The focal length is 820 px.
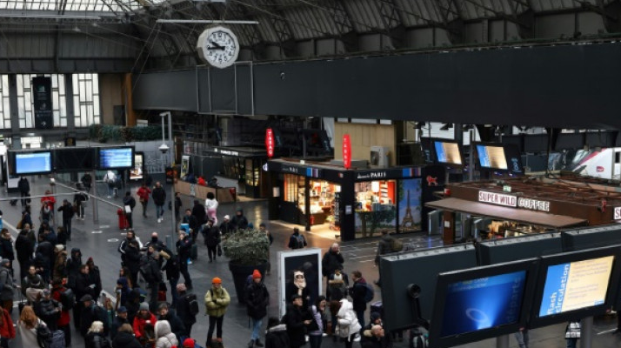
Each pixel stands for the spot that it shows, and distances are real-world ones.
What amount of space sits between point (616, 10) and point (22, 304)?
18092 mm

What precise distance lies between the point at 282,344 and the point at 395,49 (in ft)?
62.7

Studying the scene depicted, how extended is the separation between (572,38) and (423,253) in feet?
49.7

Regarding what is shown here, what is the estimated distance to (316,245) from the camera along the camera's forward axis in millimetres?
26761

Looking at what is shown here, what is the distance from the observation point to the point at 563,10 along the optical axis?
2567 centimetres

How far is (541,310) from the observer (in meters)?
8.53

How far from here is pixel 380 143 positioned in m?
30.2

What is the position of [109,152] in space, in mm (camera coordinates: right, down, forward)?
(-7417, -784, 30214)

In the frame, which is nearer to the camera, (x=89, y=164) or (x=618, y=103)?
(x=618, y=103)

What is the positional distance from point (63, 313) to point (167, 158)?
3092 centimetres

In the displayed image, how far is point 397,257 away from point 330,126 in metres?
34.2

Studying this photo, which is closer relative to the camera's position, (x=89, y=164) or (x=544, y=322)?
(x=544, y=322)

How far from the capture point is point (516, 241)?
8.60 metres

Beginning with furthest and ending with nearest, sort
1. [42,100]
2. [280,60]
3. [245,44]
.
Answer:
[42,100], [245,44], [280,60]

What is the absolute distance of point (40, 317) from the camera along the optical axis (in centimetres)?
1506

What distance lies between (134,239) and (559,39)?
1211cm

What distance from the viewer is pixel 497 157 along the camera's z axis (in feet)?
76.4

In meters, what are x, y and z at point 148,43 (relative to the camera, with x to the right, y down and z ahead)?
(-11.07, -8.87, 56.08)

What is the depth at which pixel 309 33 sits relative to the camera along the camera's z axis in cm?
3965

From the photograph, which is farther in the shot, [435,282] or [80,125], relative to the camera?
[80,125]

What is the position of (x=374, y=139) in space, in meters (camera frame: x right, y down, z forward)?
(2.39, -1.28, 30.60)

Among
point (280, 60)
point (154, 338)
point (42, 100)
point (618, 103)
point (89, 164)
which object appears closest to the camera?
point (154, 338)

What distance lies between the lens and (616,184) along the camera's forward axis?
2214 cm
